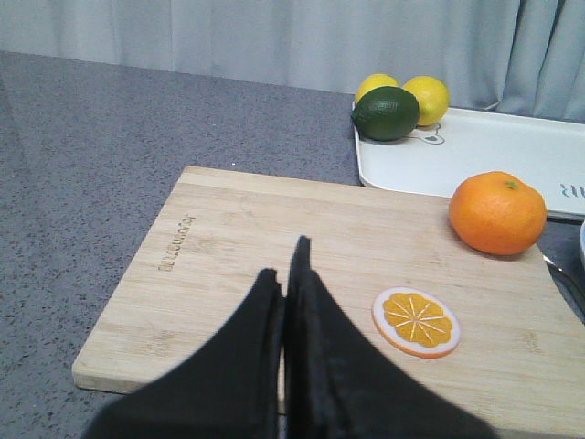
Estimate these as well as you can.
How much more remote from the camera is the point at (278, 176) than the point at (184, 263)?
119 millimetres
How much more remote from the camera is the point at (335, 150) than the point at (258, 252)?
204 millimetres
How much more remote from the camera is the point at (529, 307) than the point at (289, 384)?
231 millimetres
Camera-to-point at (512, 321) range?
316 millimetres
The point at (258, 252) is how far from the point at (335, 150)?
242 millimetres
